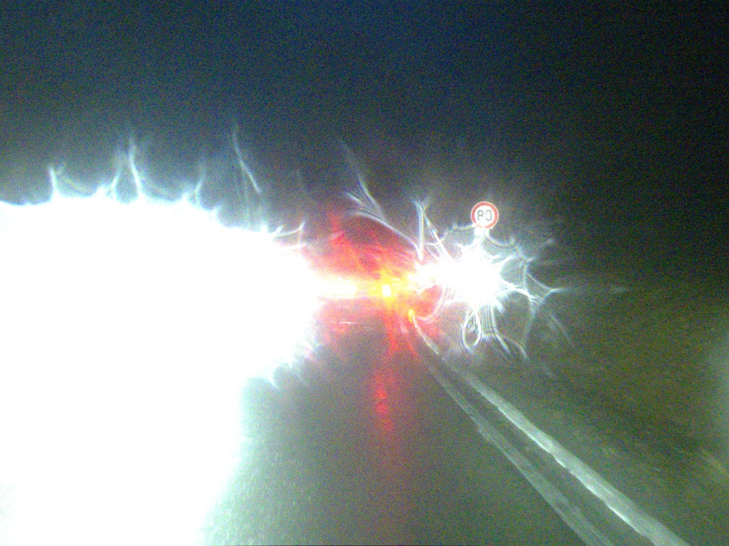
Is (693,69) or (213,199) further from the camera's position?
(213,199)

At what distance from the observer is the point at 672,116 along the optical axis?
98.4 feet

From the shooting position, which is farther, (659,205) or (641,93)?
(641,93)

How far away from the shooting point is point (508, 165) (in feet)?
109

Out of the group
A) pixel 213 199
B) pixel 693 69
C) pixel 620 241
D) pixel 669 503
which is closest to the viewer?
pixel 669 503

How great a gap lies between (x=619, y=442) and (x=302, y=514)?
3290 mm

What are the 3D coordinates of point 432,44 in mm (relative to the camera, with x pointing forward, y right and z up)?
(32825, 1422, 4784)

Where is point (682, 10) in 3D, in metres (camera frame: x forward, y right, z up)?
(26.18, 5.32, 4.37)

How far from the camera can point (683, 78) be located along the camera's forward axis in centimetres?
2709

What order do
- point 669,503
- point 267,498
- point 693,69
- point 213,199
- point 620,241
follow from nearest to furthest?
point 669,503
point 267,498
point 693,69
point 620,241
point 213,199

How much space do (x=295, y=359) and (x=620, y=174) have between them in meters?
11.7

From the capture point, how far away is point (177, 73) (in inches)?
2751

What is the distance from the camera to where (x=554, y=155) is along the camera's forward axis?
108 ft

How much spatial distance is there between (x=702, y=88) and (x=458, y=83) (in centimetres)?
752

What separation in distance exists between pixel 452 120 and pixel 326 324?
9.85 meters

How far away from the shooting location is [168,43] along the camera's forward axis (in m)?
69.4

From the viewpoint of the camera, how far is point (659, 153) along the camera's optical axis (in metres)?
30.5

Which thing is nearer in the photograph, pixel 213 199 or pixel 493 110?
pixel 493 110

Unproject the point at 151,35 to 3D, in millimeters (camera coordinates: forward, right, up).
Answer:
(69420, -9472, 10523)

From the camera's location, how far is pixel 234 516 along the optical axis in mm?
8806

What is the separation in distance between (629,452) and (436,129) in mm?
22686

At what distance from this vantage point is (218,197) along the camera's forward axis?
7729 cm

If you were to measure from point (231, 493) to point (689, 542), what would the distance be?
10.1 feet
